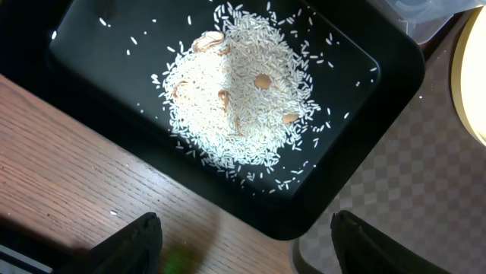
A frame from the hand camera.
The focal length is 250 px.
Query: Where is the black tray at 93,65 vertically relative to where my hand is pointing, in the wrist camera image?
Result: up by 3.6cm
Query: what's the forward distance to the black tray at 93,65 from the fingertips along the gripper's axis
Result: approximately 13.8cm
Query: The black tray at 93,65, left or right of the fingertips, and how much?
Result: left by 12.6cm
